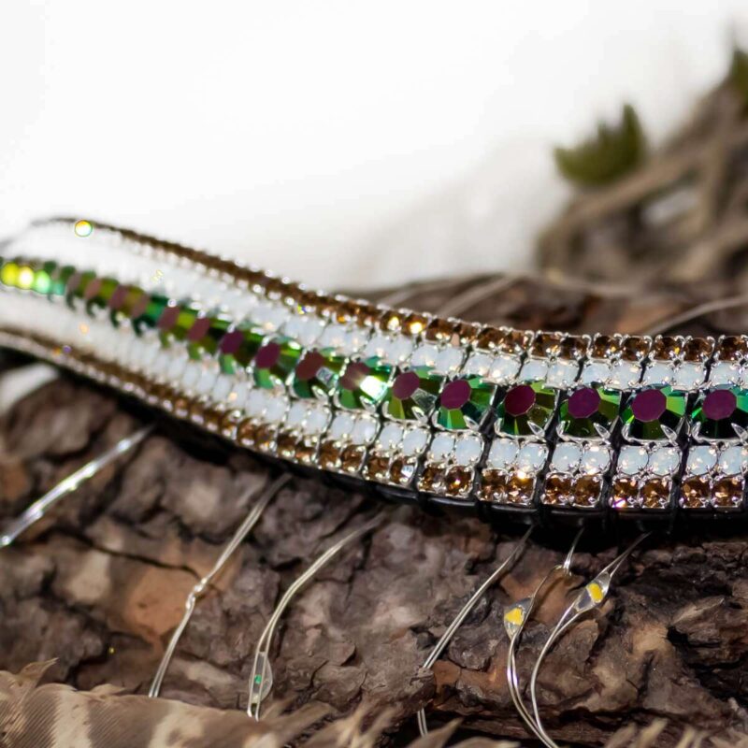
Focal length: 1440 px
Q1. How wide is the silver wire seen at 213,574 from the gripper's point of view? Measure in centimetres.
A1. 0.1 cm.

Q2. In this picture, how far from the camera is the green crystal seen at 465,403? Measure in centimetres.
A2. 18.2 cm.

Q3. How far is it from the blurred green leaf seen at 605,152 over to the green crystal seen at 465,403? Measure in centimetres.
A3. 10.6 cm.

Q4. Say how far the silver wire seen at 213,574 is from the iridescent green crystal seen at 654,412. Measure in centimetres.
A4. 6.4 cm.

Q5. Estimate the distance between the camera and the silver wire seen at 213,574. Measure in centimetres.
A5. 19.5 cm.

